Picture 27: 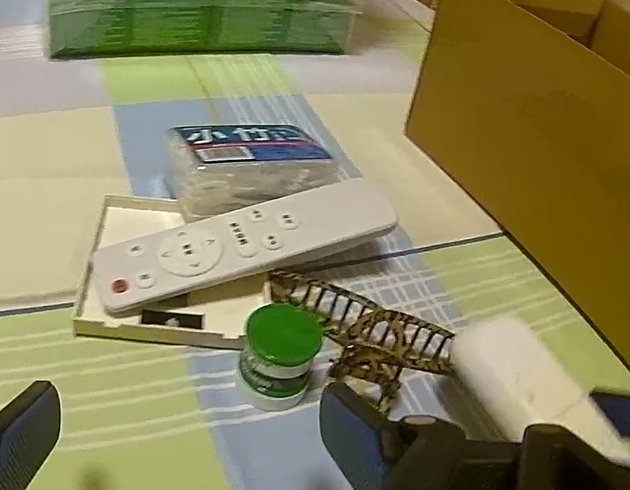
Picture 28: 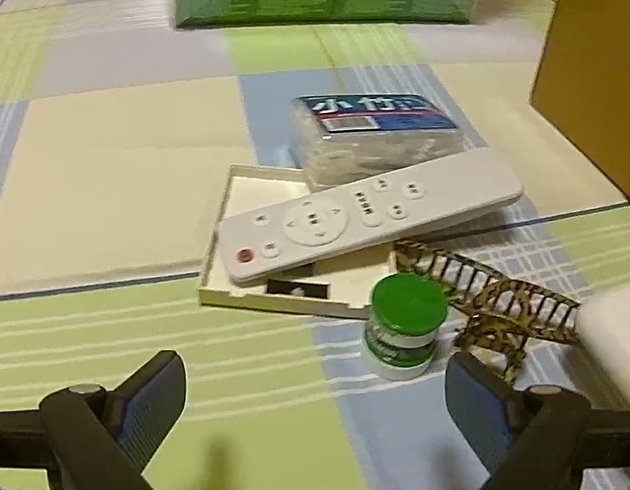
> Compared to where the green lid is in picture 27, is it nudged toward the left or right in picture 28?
right
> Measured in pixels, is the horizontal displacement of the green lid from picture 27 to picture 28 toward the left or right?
right
